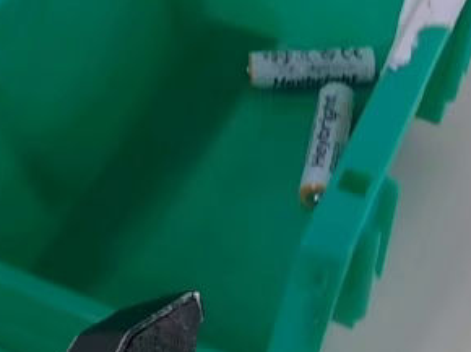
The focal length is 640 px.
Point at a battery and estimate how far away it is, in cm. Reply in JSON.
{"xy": [281, 68], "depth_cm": 25.0}
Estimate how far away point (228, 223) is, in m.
0.228
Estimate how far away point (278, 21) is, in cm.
26.5
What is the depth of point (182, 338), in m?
0.090
